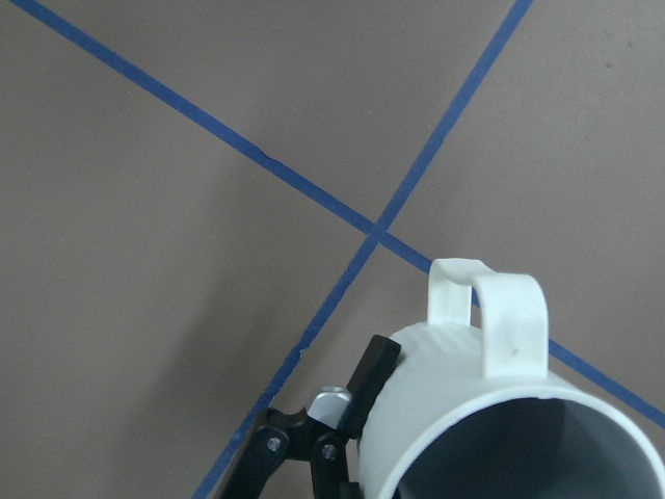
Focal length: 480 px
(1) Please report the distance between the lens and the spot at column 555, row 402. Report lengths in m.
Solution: 0.19
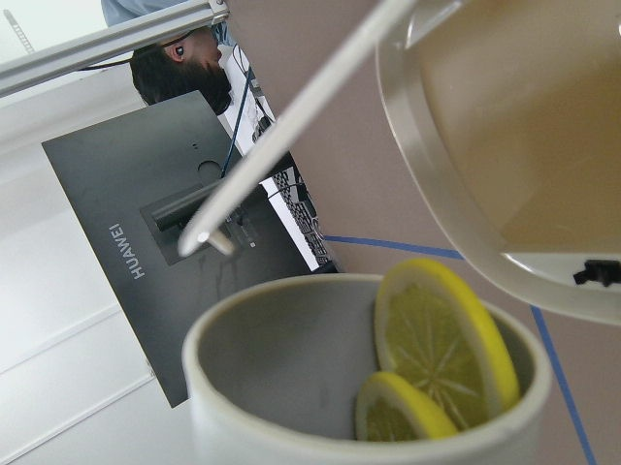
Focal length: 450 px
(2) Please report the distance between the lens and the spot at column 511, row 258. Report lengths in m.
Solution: 0.18
